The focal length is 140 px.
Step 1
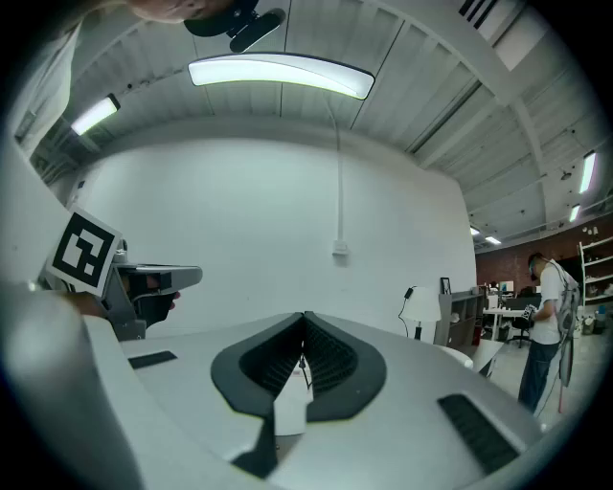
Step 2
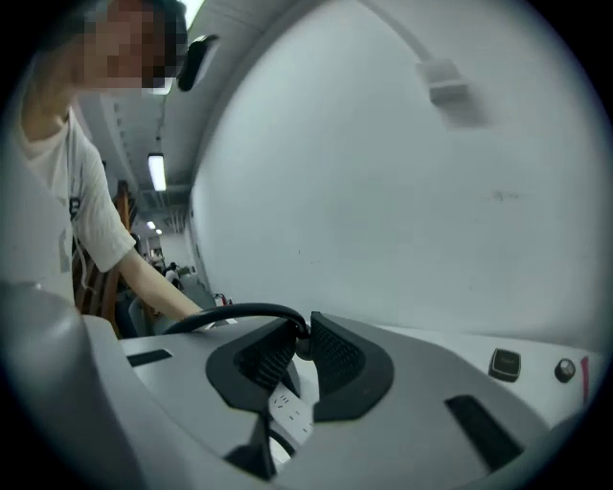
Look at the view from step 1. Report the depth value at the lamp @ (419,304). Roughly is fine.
60 cm
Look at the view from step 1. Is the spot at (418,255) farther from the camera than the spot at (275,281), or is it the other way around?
the spot at (418,255)
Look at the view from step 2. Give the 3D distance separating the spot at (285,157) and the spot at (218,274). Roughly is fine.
164 cm
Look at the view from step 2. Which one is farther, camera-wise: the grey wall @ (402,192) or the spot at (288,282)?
the spot at (288,282)
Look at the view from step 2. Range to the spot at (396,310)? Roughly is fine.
33 cm
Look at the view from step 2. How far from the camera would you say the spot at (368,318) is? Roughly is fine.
38 cm
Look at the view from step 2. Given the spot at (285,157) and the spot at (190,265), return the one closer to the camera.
the spot at (285,157)
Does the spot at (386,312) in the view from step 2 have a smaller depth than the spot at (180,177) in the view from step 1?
yes
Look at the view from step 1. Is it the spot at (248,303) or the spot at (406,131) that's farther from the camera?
the spot at (406,131)
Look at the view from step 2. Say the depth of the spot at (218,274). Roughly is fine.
159 cm
